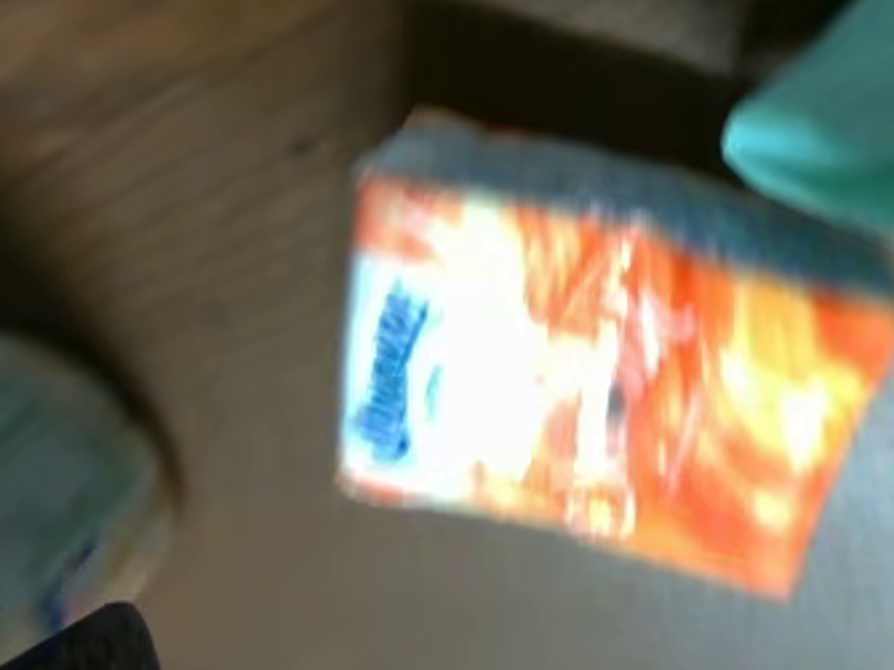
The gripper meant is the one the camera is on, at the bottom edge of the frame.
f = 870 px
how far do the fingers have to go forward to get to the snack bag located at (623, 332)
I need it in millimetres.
27 mm.
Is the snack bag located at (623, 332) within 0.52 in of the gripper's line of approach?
No.
